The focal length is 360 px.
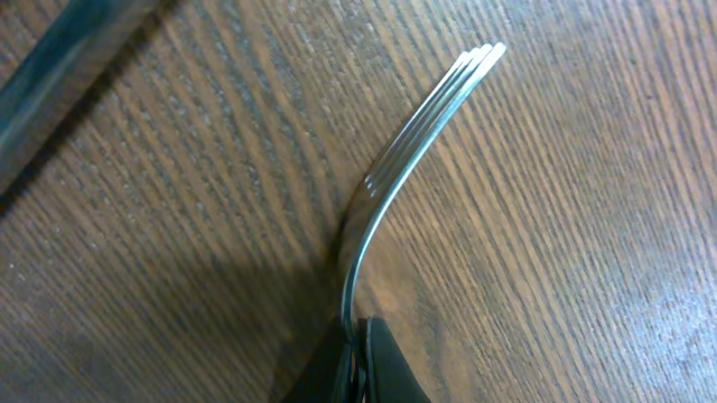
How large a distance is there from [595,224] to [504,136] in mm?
35

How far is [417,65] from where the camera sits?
8.4 centimetres

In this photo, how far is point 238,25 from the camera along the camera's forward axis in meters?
0.082

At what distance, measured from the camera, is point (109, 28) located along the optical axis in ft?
0.253

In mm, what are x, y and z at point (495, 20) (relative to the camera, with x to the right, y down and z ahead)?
(32, -41, 82)

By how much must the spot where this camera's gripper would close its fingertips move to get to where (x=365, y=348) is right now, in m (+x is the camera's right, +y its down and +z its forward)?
(0.003, -0.002, -0.014)

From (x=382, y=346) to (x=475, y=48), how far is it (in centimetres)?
6.9

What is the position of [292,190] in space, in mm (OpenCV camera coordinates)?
(-16, -2, 91)

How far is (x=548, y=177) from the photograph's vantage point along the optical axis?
0.297ft

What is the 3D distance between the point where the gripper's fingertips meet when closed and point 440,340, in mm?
26

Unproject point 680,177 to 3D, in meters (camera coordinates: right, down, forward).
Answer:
(0.082, -0.006, 0.091)

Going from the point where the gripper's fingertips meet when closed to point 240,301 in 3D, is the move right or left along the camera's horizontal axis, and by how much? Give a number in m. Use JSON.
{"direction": "left", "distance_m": 0.031}

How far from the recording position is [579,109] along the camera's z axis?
87mm

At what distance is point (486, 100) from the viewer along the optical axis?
0.086m

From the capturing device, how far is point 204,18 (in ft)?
0.267

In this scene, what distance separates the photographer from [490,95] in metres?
0.085

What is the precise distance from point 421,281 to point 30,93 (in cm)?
10.0

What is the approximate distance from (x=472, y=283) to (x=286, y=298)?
0.165 ft

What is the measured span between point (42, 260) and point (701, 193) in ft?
0.564

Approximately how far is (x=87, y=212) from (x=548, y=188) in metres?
0.118

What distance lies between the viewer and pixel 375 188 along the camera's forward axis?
0.292ft
